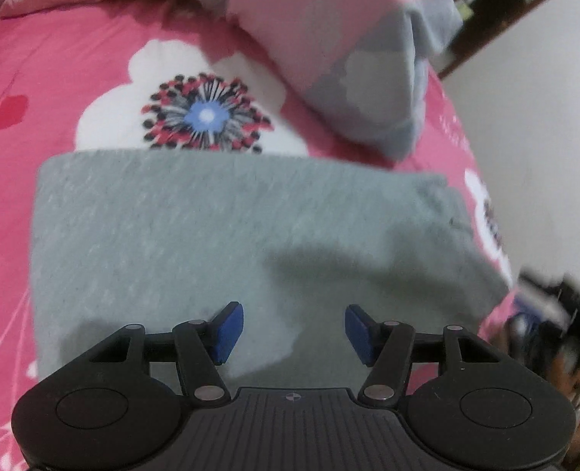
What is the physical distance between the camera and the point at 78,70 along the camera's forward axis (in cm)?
21.1

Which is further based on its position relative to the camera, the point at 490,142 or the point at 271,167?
the point at 490,142

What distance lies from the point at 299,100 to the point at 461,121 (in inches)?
63.42

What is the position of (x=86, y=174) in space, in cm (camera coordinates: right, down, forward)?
(-14.2, -4.3, 16.1)

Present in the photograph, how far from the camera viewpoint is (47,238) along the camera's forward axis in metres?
0.140

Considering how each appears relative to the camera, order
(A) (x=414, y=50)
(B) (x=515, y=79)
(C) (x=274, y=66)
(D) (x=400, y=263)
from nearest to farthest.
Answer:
(A) (x=414, y=50)
(D) (x=400, y=263)
(C) (x=274, y=66)
(B) (x=515, y=79)

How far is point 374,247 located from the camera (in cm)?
26.2

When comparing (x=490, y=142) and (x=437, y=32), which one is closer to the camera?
(x=437, y=32)

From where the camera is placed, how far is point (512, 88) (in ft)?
3.596

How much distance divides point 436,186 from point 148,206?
0.345 metres

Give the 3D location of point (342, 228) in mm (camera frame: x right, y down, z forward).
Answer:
(47, -6, 258)

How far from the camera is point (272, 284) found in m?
0.215

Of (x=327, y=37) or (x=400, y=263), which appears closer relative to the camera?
(x=327, y=37)

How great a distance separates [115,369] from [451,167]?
0.586 metres

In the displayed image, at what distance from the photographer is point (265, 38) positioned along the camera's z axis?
27.6 centimetres

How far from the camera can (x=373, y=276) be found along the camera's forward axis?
0.822 feet

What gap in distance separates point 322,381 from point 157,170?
0.673 ft

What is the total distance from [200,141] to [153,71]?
111 millimetres

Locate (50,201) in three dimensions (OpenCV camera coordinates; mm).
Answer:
(-164, -25, 146)

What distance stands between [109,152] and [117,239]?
65 millimetres

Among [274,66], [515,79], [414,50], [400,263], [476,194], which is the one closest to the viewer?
[414,50]

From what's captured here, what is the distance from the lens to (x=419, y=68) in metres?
0.231

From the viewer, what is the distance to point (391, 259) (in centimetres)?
26.6
